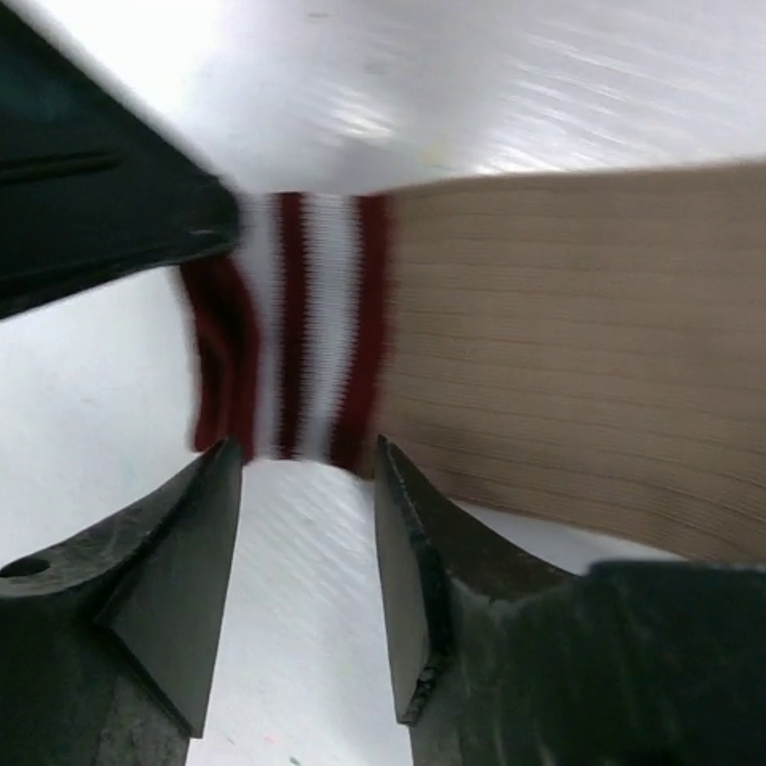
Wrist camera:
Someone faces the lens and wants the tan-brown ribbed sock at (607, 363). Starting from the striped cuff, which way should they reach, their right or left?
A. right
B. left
B

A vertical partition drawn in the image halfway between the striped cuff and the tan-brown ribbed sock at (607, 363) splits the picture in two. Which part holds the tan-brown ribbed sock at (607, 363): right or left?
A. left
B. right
B

